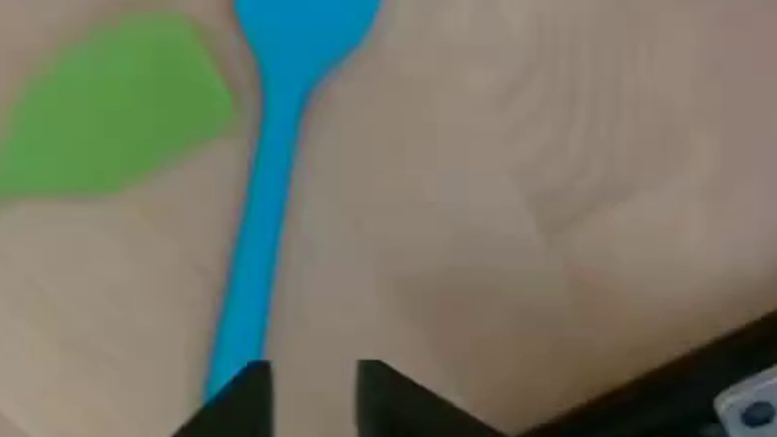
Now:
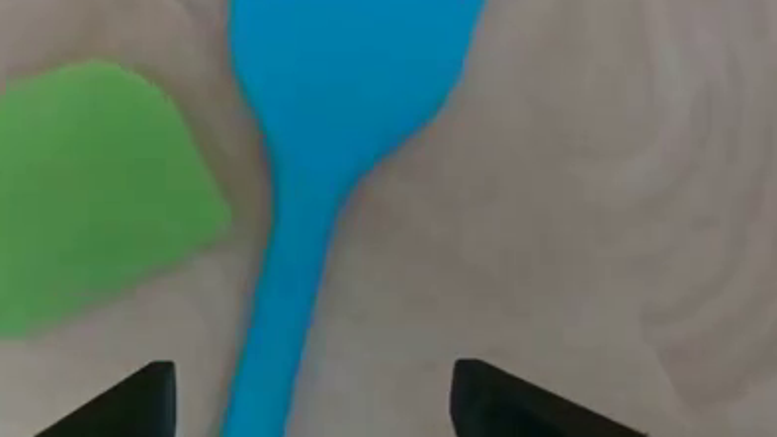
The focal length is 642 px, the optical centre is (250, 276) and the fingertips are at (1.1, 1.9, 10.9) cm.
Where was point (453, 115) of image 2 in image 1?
[376, 39]
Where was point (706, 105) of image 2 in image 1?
[538, 28]
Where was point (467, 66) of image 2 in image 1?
[381, 9]
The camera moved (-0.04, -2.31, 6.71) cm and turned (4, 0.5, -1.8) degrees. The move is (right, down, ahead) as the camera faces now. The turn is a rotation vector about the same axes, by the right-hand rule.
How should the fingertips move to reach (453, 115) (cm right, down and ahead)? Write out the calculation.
Match in image 1: (376, 39)
Lens distortion: small
With the camera's turn undone = (376, 39) rotated by (-4, -0.5, 1.8) degrees = (374, 93)
Parallax in x = 374 - 453 = -79 px
Pixels from centre = 374 - 250 = 124 px
Depth = (focal length * move right - pixels from centre * move ahead) / parallax = (642 * (-0.04) - 124 * 6.71) / (-79) = (-25.68 - 832.04) / (-79) = -857.72 / (-79) = 10.9 cm
Right of the camera = (x - centre x) * depth / focal length = (453 - 250) * 10.9 / 642 = 3.4 cm
Down from the camera = (y - centre y) * depth / focal length = (115 - 276) * 10.9 / 642 = -2.7 cm
From the fingertips = (right, down, depth) - fingertips = (3.4, -2.7, 10.9) - (1.1, 1.9, 10.9) = (2.3, -4.6, 0.0) cm
Would closing now pinch that exact spot? no
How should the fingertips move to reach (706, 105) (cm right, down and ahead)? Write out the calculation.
Match in image 1: (538, 28)
Lens distortion: small
With the camera's turn undone = (538, 28) rotated by (-4, -0.5, 1.8) degrees = (531, 88)
Parallax in x = 531 - 706 = -175 px
Pixels from centre = 531 - 250 = 281 px
Depth = (focal length * move right - pixels from centre * move ahead) / parallax = (642 * (-0.04) - 281 * 6.71) / (-175) = (-25.68 - 1885.51) / (-175) = -1911.19 / (-175) = 10.9 cm
Right of the camera = (x - centre x) * depth / focal length = (706 - 250) * 10.9 / 642 = 7.7 cm
Down from the camera = (y - centre y) * depth / focal length = (105 - 276) * 10.9 / 642 = -2.9 cm
From the fingertips = (right, down, depth) - fingertips = (7.7, -2.9, 10.9) - (1.1, 1.9, 10.9) = (6.6, -4.8, 0.0) cm
Would closing now pinch that exact spot? no
